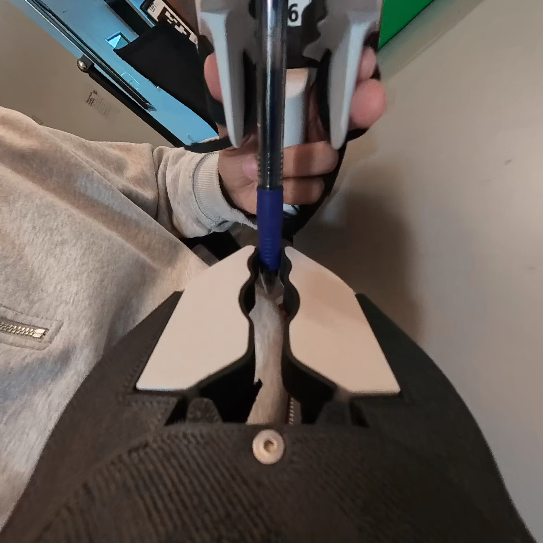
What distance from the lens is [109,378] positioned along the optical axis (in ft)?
0.22

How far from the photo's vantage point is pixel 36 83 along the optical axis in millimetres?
3234

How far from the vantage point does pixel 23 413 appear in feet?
0.55

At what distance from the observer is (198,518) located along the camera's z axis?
43 millimetres

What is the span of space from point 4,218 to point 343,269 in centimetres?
27.8

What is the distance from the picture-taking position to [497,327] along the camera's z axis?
4.42 inches

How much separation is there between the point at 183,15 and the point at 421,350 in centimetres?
191.1

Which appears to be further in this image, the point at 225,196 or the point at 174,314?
the point at 225,196

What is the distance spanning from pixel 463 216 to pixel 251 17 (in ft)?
0.46

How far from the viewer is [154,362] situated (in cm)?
7.1

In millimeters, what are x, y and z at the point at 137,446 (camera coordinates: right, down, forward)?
(-26, 33, 51)

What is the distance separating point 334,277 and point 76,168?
1.009 feet

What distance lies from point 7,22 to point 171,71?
3.76m

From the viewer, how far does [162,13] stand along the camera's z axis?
1234 mm

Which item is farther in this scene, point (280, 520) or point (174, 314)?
point (174, 314)

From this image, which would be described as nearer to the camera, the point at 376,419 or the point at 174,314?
the point at 376,419

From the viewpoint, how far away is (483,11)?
21.8 cm

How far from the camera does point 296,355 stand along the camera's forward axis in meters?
0.07

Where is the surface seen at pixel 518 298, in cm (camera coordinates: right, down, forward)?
(10.4, 1.1, 11.2)

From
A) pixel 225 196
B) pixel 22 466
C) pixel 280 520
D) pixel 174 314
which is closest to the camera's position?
pixel 280 520

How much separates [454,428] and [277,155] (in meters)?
0.09

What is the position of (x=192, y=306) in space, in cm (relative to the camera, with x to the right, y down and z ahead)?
(-2.7, 1.2, 8.9)

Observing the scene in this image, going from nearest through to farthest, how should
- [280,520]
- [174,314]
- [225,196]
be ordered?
[280,520] < [174,314] < [225,196]
